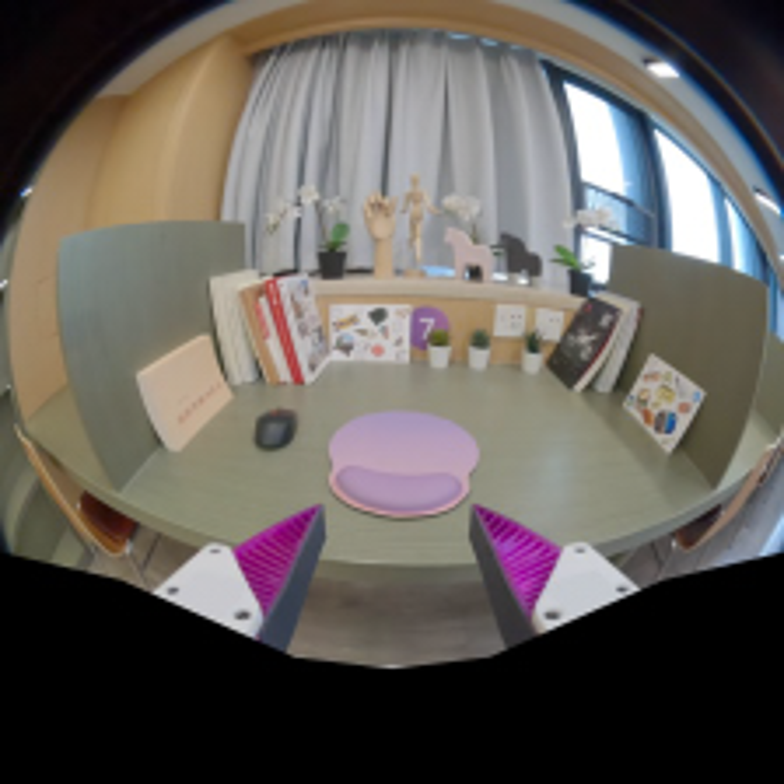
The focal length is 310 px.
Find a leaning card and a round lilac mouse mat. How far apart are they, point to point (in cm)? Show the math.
Leaning card: pixel (180, 390), depth: about 46.6 cm
Round lilac mouse mat: pixel (404, 460), depth: about 44.2 cm
Gap across the image: about 42.1 cm
Depth gap = 46.6 - 44.2 = 2.4 cm
Total distance = sqrt(gap across the image^2 + depth gap^2) = sqrt(42.1^2 + 2.4^2) = 42.2 cm
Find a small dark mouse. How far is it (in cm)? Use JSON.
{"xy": [274, 432], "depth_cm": 46.0}
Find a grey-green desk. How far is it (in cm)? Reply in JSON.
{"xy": [526, 449], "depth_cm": 46.2}
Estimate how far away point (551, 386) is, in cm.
68.3
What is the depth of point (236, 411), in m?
0.568
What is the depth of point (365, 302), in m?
0.775
